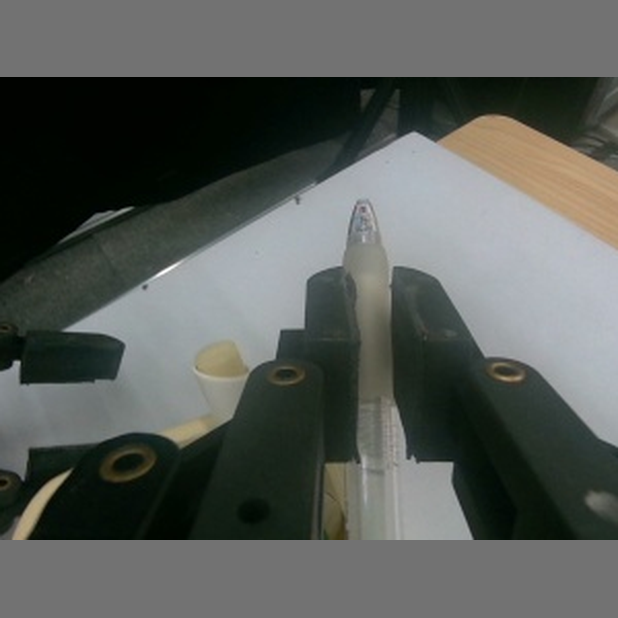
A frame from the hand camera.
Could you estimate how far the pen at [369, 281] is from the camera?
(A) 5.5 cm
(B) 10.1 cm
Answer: (B) 10.1 cm
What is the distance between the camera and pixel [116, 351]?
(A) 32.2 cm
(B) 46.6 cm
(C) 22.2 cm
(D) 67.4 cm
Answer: (C) 22.2 cm
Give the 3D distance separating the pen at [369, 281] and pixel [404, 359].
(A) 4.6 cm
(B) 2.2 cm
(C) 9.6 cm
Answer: (B) 2.2 cm
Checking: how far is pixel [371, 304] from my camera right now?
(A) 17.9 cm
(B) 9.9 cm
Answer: (B) 9.9 cm
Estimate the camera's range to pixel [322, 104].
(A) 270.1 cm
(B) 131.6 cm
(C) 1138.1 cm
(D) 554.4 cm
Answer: (B) 131.6 cm
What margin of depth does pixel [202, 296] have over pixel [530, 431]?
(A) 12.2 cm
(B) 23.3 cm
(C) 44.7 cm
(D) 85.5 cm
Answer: (B) 23.3 cm
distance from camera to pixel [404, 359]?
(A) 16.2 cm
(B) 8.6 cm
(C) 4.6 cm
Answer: (B) 8.6 cm
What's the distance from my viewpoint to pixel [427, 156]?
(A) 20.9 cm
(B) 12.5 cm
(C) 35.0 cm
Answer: (C) 35.0 cm
